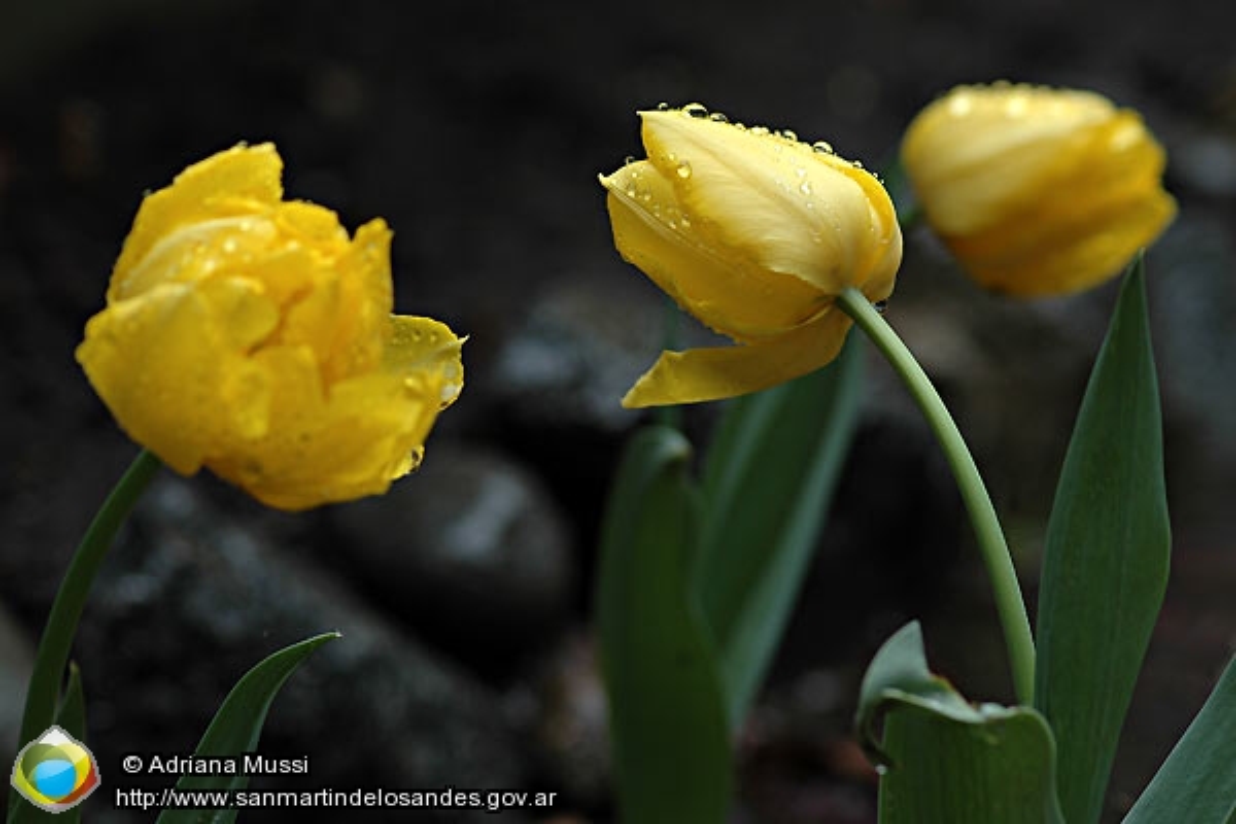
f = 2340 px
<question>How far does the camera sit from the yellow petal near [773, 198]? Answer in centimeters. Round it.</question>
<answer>~50 centimeters</answer>
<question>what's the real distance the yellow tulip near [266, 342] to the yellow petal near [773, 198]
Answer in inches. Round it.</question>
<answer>~5 inches</answer>
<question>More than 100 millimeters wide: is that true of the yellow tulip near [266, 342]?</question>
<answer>no</answer>
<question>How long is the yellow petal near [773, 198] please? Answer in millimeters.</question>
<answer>~61 millimeters</answer>
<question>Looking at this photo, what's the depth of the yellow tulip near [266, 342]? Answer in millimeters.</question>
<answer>~454 millimeters</answer>
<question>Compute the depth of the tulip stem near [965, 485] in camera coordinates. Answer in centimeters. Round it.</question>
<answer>~49 centimeters</answer>
